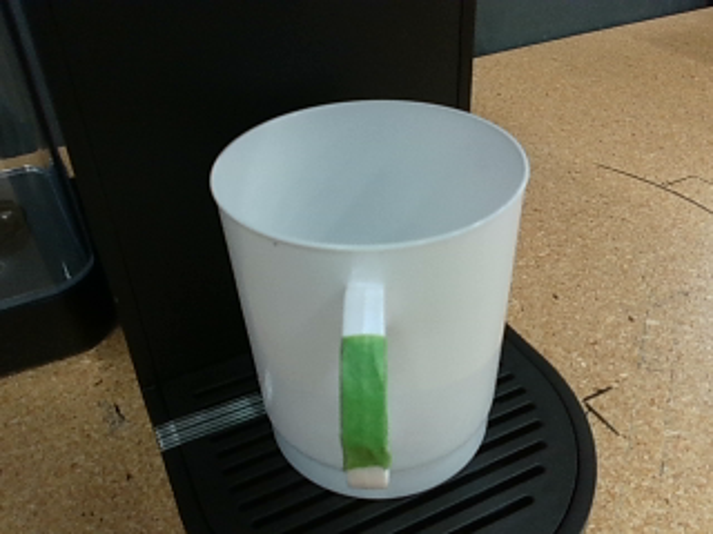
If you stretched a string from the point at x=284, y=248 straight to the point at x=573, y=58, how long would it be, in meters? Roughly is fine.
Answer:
It comes to 0.47 meters.
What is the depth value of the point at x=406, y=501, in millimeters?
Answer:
The point at x=406, y=501 sits about 179 millimeters away.
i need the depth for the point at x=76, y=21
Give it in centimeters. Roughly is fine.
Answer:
Roughly 15 centimeters from the viewpoint.
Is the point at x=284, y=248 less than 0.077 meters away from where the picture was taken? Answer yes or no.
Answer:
No
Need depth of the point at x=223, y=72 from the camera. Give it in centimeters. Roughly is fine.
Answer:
The point at x=223, y=72 sits about 17 centimeters away.
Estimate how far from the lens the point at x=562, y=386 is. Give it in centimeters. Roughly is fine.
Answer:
The camera is 21 centimeters from the point at x=562, y=386.
